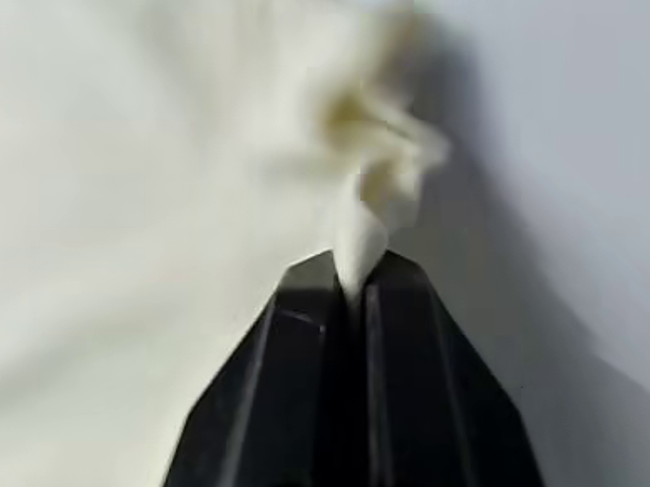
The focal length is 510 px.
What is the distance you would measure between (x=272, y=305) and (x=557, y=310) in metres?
0.057

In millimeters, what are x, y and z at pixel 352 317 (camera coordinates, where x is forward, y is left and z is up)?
(75, -4, -11)

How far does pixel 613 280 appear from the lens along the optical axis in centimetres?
9.3

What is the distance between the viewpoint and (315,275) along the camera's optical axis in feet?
0.254

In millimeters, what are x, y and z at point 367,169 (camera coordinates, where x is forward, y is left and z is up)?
(102, -9, 15)

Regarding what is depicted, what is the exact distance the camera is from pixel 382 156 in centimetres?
10.5

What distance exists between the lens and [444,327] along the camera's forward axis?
0.068m

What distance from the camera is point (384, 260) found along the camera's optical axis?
8.4 cm

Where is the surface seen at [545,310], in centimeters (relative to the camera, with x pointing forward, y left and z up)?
(9.6, -4.3, -1.3)

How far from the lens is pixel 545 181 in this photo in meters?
0.102

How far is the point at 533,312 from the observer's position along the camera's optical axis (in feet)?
0.319

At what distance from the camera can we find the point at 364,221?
0.084m

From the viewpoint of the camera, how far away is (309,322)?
0.223 ft
